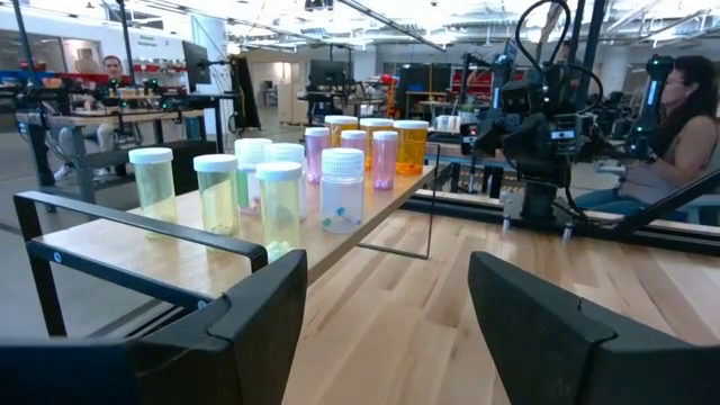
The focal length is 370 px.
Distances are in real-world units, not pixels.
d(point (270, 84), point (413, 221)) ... 463.7 cm
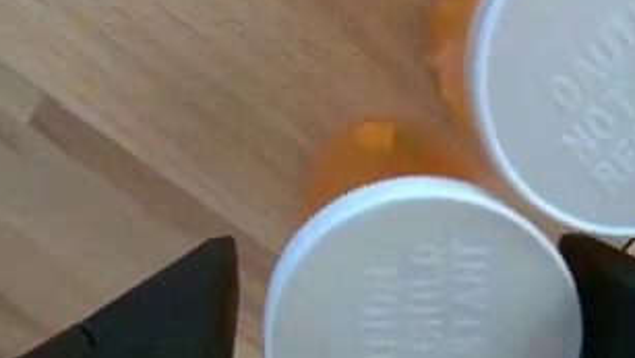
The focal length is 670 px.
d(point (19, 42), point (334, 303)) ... 9.9 cm
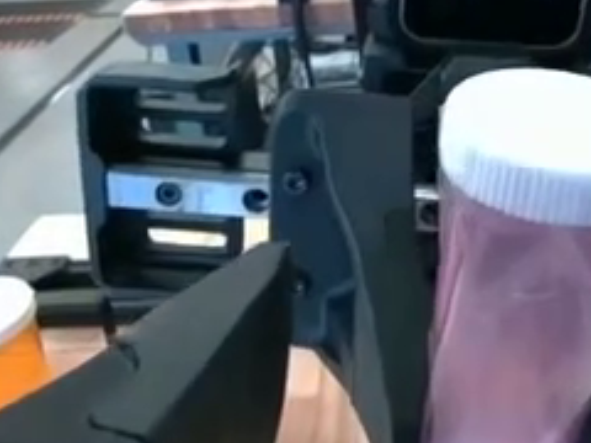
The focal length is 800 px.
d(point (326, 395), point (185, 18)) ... 119.7 cm
